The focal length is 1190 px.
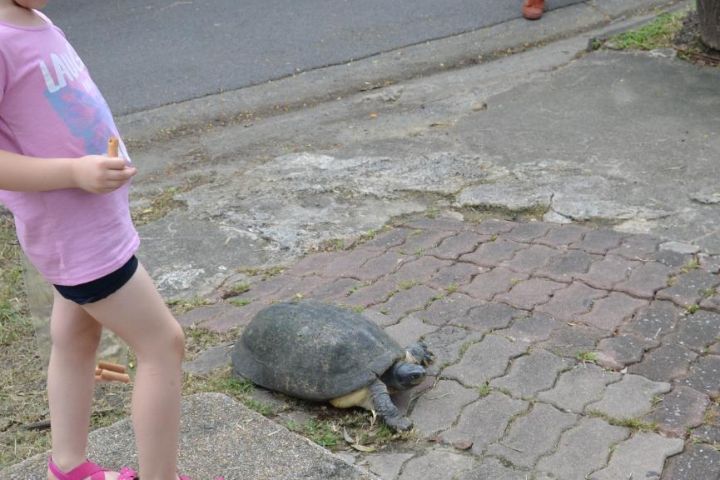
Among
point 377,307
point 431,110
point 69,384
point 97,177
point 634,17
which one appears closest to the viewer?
point 97,177

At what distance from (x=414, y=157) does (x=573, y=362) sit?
6.63 ft

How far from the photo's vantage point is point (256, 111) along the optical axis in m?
6.64

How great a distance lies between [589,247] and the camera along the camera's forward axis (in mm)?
4435

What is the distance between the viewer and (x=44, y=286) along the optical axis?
395 cm

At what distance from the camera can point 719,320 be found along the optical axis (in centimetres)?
387

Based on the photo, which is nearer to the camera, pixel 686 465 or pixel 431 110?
pixel 686 465

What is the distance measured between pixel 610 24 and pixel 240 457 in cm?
525

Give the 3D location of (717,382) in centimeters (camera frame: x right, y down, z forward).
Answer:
(108, 43, 354)

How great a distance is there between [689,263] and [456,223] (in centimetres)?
97

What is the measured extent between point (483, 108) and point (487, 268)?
6.39ft

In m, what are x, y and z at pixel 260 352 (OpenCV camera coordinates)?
(-0.30, 0.34, 3.62)

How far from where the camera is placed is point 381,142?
5.78m

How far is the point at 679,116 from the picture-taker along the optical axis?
5739 millimetres

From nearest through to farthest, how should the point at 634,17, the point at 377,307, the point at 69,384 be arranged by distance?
the point at 69,384 < the point at 377,307 < the point at 634,17

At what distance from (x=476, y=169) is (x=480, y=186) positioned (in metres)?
0.21

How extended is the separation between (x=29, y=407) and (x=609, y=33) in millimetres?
4867

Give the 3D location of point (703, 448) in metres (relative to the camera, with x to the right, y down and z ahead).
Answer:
(0.95, 0.58, 3.24)

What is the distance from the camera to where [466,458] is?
3311 millimetres

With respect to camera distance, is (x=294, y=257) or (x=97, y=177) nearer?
(x=97, y=177)

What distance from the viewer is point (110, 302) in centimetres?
273

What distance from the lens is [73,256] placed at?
267cm
